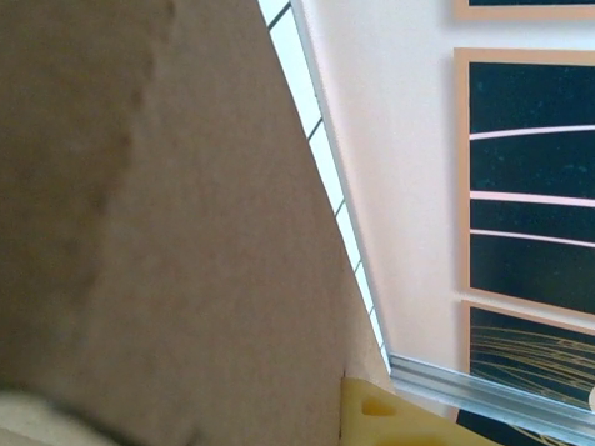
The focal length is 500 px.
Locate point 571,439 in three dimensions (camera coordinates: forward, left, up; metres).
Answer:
(0.698, -0.402, -0.317)

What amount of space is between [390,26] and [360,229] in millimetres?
252

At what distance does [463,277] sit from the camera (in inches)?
22.52

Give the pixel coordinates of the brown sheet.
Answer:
[106,178]

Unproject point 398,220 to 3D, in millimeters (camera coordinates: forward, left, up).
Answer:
(537, -110, 3)

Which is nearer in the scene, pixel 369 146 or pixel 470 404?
pixel 369 146

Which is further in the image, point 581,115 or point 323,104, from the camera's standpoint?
point 323,104

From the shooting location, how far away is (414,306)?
26.35 inches

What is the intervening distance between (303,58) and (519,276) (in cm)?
33.9

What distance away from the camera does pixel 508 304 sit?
22.71 inches

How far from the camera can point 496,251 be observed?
1.679 ft

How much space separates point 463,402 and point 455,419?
0.094ft

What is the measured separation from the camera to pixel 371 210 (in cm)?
53.9

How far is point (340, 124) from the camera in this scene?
0.449 meters

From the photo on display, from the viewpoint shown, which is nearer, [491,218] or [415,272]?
[491,218]

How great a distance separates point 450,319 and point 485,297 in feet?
0.279

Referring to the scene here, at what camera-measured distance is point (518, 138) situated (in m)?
0.394

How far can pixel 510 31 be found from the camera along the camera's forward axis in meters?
0.332
